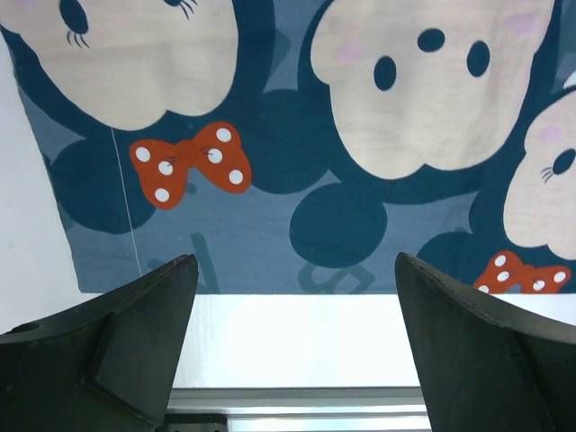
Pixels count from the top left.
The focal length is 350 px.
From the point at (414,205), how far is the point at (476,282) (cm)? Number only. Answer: 9.6
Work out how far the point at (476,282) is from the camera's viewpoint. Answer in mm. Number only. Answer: 292
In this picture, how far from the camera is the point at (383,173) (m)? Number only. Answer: 0.245
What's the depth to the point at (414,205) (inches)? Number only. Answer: 10.1
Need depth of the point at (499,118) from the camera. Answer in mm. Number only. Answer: 229
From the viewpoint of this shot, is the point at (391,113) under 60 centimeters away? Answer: Yes
